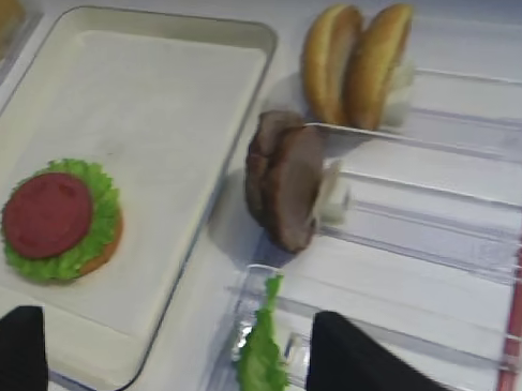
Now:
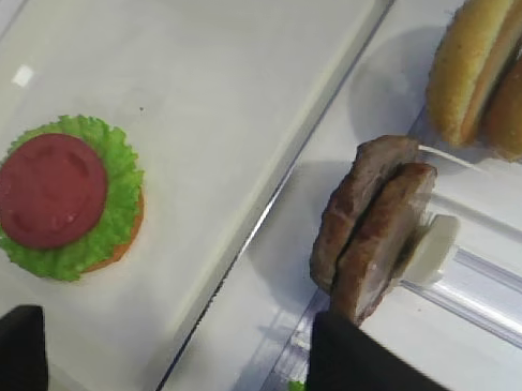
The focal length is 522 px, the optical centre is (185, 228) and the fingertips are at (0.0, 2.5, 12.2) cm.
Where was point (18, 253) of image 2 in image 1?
[25, 266]
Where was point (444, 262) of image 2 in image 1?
[337, 188]
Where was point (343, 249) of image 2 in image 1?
[262, 176]
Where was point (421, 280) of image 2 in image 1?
[335, 220]
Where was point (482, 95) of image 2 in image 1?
[337, 84]
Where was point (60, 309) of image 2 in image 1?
[63, 307]
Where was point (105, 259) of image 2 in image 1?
[97, 256]
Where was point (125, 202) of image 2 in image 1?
[108, 213]
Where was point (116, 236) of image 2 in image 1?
[103, 238]
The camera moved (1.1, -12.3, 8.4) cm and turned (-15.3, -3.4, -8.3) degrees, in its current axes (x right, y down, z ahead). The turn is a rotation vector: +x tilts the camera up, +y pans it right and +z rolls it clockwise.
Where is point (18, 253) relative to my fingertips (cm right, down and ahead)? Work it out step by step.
Match in image 1: (25, 266)
Lens distortion: small
With the camera's turn undone = (25, 266) rotated by (15.3, 3.4, 8.3) degrees = (62, 105)
Disparity in y = 105 - 253 = -148 px
Pixels from centre = 105 - 228 = -123 px
Depth = (focal length * move down - pixels from centre * move ahead) / disparity = (522 * (-12.3) - (-123) * 8.4) / (-148) = (-6420.6 - (-1033.2)) / (-148) = -5387.4 / (-148) = 36.4 cm
Right of the camera = (x - centre x) * depth / focal length = (18 - 185) * 36.4 / 522 = -11.6 cm
Down from the camera = (y - centre y) * depth / focal length = (253 - 228) * 36.4 / 522 = 1.7 cm
Offset = (right, down, depth) - fingertips = (-11.6, 1.7, 36.4) - (0.0, 2.5, 12.2) = (-11.6, -0.8, 24.2) cm
Would the fingertips close on that exact spot? no
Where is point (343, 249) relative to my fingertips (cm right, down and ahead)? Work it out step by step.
Match in image 1: (262, 176)
Lens distortion: small
With the camera's turn undone = (262, 176) rotated by (15.3, 3.4, 8.3) degrees = (318, 42)
Disparity in y = 42 - 249 = -207 px
Pixels from centre = 42 - 228 = -186 px
Depth = (focal length * move down - pixels from centre * move ahead) / disparity = (522 * (-12.3) - (-186) * 8.4) / (-207) = (-6420.6 - (-1562.4)) / (-207) = -4858.2 / (-207) = 23.5 cm
Right of the camera = (x - centre x) * depth / focal length = (343 - 185) * 23.5 / 522 = 7.1 cm
Down from the camera = (y - centre y) * depth / focal length = (249 - 228) * 23.5 / 522 = 0.9 cm
Offset = (right, down, depth) - fingertips = (7.1, 0.9, 23.5) - (0.0, 2.5, 12.2) = (7.1, -1.6, 11.3) cm
Would the fingertips close on that exact spot? no
